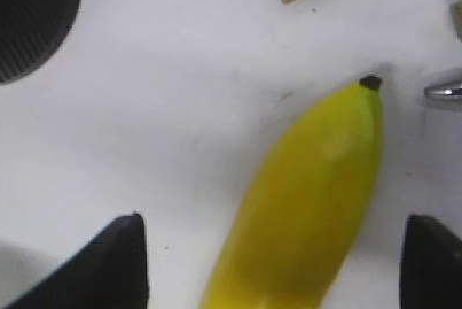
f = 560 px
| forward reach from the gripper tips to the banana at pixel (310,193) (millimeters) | 42 |
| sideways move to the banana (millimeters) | 11 to the right |
